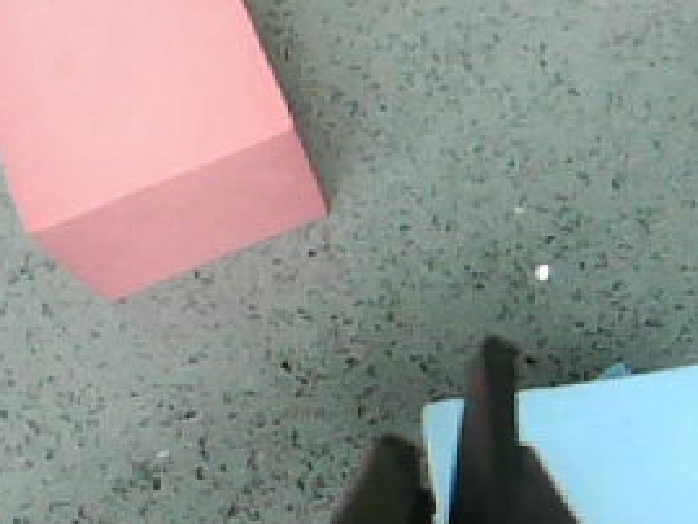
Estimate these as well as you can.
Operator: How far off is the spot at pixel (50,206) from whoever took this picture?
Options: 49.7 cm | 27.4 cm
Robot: 27.4 cm
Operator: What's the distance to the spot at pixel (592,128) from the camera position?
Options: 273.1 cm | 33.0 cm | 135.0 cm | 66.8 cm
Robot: 33.0 cm
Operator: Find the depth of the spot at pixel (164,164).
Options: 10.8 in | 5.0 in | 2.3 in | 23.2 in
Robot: 10.8 in
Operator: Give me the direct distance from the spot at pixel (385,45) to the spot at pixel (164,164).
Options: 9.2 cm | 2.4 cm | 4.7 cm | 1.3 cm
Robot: 9.2 cm
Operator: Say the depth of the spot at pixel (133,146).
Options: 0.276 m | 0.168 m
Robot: 0.276 m
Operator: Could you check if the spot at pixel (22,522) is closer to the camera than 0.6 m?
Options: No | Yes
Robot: Yes
